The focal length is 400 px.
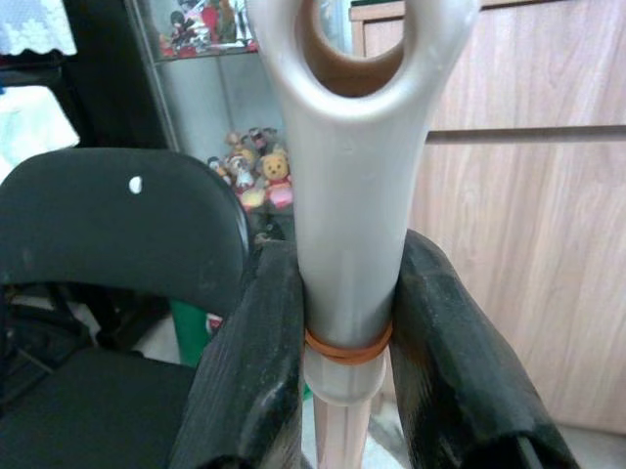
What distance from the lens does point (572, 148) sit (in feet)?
1.744

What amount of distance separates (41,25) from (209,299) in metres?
0.803

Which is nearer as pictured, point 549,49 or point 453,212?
point 549,49

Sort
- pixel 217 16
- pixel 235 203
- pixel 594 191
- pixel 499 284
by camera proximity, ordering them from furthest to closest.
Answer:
pixel 217 16 → pixel 499 284 → pixel 594 191 → pixel 235 203

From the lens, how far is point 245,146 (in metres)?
1.190

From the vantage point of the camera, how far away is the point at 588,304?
25.62 inches

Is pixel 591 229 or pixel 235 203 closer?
pixel 235 203

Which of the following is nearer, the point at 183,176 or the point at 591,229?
the point at 183,176

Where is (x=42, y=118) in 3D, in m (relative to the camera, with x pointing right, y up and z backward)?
(-0.594, 0.252, -0.859)

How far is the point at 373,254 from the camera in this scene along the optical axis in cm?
7.0

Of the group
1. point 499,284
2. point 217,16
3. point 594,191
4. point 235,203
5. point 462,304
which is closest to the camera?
point 462,304

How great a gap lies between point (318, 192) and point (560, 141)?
1.918 ft

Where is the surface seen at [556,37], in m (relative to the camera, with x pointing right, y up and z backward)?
(0.284, 0.235, -0.471)

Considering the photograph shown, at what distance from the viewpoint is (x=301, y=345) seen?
0.066m

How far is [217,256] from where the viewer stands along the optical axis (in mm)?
455

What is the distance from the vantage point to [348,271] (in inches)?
2.81

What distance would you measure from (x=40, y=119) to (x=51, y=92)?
3.00 inches

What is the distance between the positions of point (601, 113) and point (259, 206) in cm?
72.3

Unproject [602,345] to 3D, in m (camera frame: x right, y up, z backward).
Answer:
(0.492, -0.191, -0.685)

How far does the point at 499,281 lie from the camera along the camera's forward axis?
67.3cm

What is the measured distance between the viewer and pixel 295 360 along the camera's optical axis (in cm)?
6.1

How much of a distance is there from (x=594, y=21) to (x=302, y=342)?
56.7 cm

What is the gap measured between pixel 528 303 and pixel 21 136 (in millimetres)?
1034
